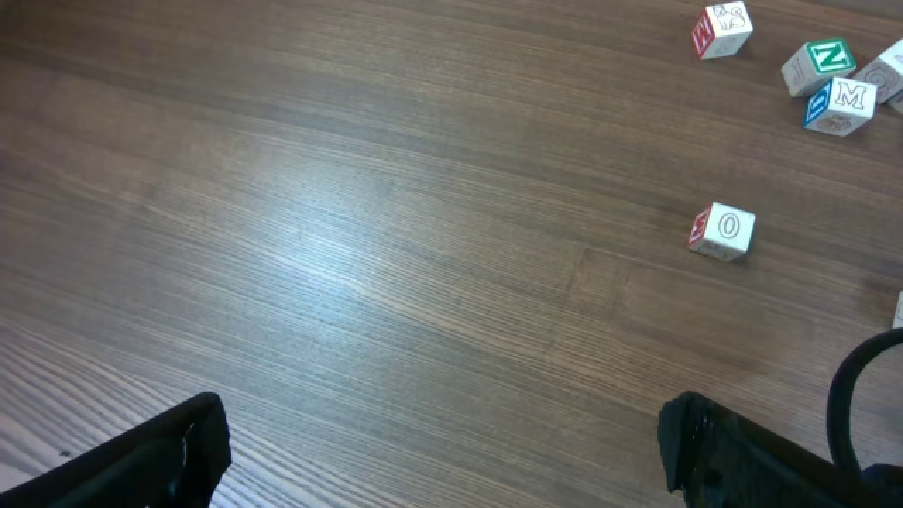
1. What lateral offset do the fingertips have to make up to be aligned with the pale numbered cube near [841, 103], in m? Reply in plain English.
The side offset from the fingertips to the pale numbered cube near [841, 103] works out to 0.294m to the right.
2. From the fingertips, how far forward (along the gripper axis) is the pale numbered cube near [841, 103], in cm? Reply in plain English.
The remaining forward travel before the fingers are even with the pale numbered cube near [841, 103] is 28.7cm.
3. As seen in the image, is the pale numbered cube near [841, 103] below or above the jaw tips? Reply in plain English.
In the image, the pale numbered cube near [841, 103] is above the jaw tips.
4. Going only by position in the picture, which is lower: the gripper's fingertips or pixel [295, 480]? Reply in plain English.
In the picture, pixel [295, 480] appears lower than the gripper's fingertips.
